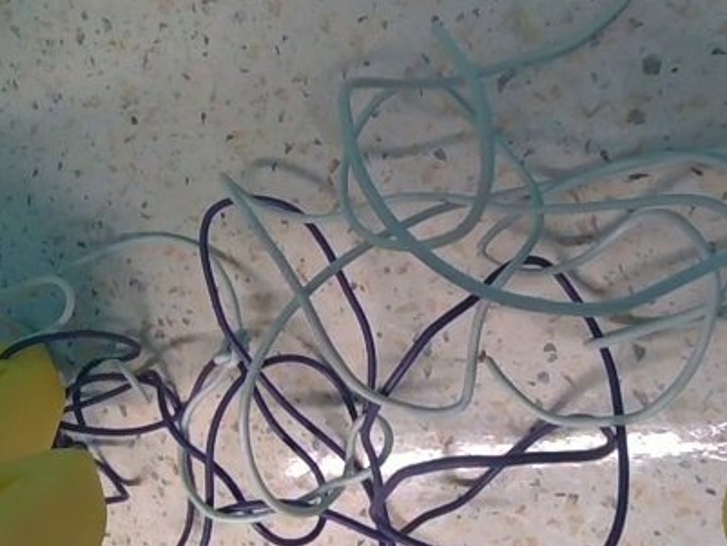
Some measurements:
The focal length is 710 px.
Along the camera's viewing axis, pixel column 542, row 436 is 15.6 cm out.
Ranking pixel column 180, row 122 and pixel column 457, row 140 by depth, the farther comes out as pixel column 180, row 122.
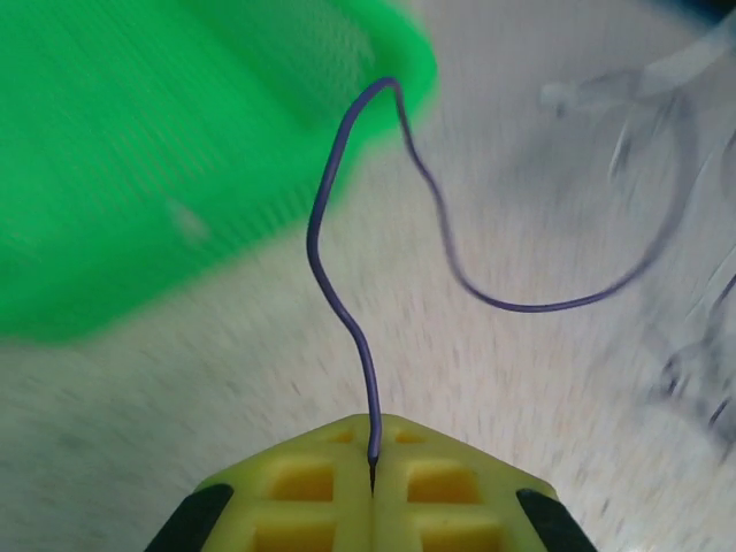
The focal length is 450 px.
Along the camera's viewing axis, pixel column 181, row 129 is 29.1 cm out.
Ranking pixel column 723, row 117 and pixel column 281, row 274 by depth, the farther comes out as pixel column 723, row 117.
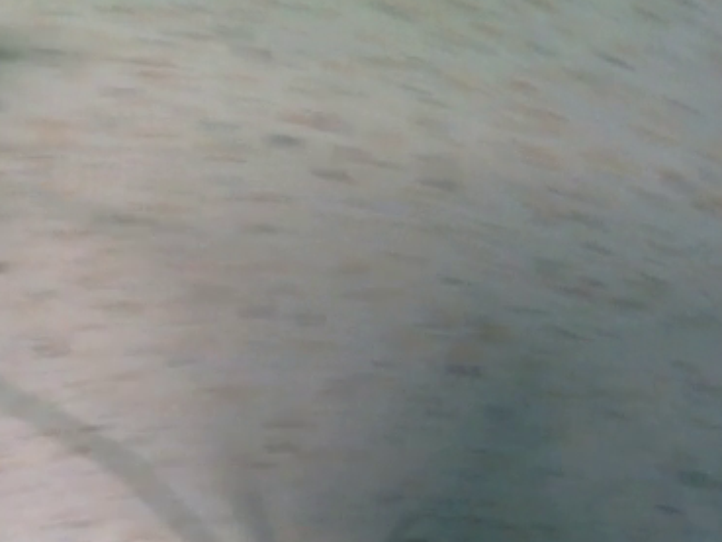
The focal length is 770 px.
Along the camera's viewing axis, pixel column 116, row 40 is 16.5 cm out.
